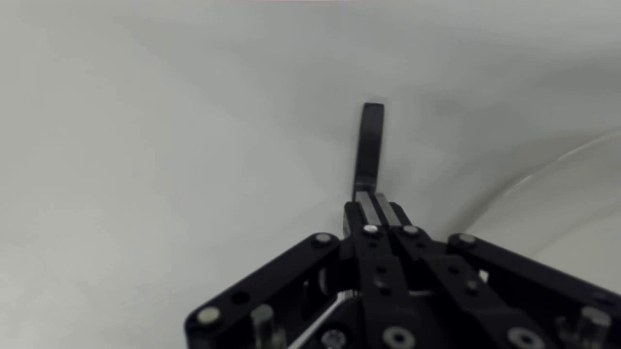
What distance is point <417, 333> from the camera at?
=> ~6.9 centimetres
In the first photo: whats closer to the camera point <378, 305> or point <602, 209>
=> point <378, 305>
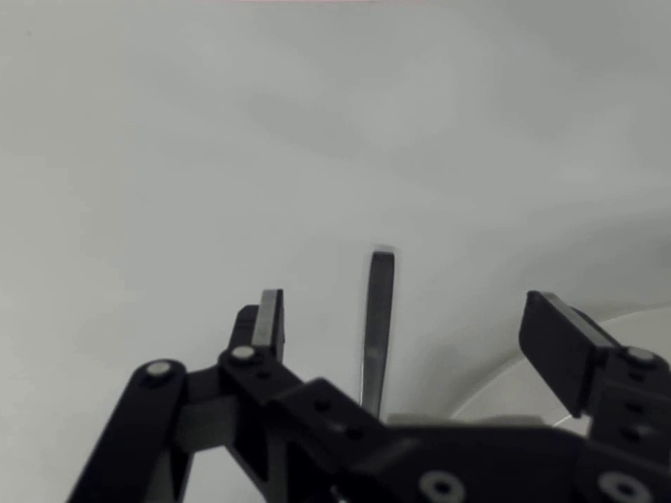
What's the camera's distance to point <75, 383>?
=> ~23.6 centimetres
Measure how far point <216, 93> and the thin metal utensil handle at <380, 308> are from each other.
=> ~12.0 centimetres
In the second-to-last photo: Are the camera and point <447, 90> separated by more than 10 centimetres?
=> yes
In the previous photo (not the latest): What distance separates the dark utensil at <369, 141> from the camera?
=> ~16.4 centimetres
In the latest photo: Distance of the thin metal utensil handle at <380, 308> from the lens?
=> ~22.2 centimetres
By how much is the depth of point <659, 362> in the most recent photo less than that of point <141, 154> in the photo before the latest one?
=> 6.0 centimetres
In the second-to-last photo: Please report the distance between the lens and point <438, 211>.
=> ~17.4 centimetres
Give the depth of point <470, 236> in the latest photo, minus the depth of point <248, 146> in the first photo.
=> 4.1 centimetres
